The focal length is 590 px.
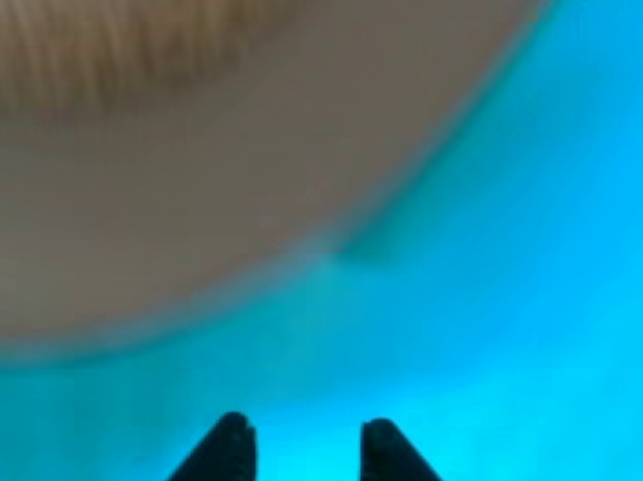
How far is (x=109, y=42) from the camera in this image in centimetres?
8.7

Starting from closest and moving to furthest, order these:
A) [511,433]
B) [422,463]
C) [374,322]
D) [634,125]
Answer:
[422,463] → [634,125] → [374,322] → [511,433]

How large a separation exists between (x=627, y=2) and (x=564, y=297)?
0.189ft

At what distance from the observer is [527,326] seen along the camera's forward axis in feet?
0.409

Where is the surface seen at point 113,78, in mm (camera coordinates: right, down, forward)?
(-33, -25, 91)

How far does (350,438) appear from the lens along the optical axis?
0.481ft

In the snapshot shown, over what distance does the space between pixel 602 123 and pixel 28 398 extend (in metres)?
0.135

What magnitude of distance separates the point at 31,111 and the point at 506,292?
93mm

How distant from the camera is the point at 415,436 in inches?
5.76

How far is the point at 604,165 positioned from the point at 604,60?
19 millimetres

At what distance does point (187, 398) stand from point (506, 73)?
0.099 meters

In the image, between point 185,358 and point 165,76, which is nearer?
point 165,76

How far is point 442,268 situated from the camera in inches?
4.53

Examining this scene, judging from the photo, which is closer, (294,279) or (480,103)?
(480,103)

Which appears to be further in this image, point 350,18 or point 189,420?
point 189,420

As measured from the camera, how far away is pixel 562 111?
0.097m

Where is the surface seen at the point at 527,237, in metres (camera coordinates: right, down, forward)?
(0.039, -0.001, 0.112)

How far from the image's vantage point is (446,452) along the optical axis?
0.150 meters

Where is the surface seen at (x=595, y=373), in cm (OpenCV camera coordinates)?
(6.1, 3.0, 13.4)

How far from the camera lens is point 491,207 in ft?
0.351

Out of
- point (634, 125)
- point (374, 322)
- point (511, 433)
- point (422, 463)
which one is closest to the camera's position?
point (422, 463)

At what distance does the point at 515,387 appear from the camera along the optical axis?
0.446ft
